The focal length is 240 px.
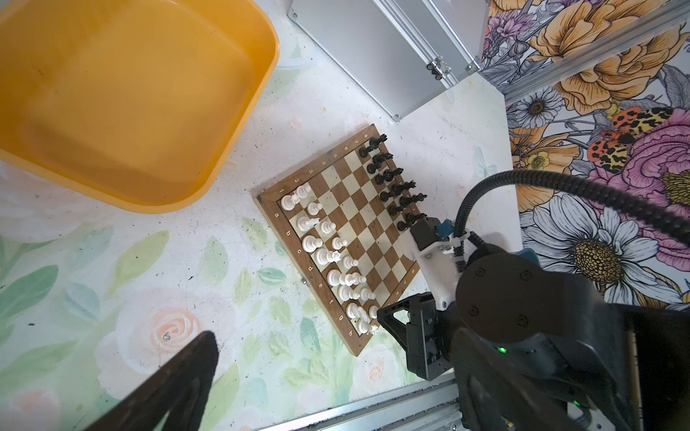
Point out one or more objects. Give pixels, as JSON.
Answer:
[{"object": "yellow tray", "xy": [257, 85]}]

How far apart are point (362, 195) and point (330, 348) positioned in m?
0.207

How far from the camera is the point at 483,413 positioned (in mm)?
81

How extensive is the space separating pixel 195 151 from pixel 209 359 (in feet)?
0.789

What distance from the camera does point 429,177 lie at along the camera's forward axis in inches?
19.68

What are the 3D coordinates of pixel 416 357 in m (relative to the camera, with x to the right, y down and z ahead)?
(0.077, 0.136, 0.234)

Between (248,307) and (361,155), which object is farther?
(361,155)

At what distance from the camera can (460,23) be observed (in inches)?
12.99

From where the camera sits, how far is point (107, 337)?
0.213 meters

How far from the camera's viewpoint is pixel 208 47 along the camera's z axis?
296mm

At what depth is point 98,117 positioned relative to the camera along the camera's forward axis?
0.231 meters

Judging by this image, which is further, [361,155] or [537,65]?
[537,65]

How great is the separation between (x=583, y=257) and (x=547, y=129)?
359 mm

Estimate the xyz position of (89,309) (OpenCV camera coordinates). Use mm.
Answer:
(-215, 83, 210)

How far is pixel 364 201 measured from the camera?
1.235ft

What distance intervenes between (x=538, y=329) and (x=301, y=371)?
260 millimetres

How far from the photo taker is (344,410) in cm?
32.0

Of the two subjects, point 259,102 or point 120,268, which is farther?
point 259,102
